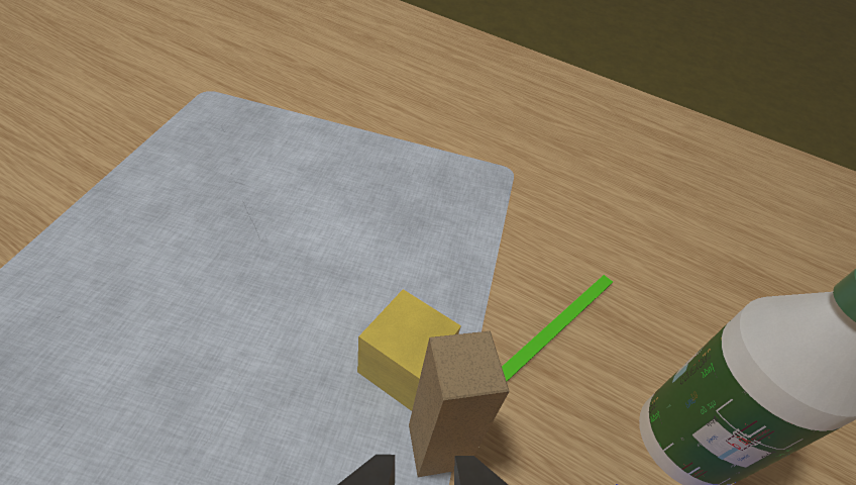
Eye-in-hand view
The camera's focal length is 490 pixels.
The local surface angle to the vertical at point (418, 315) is 90°.
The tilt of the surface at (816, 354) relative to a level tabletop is 58°.
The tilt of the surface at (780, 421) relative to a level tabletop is 89°.
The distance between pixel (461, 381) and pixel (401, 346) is 0.087 m.
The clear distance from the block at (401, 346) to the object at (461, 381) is 0.009 m.
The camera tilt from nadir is 43°.
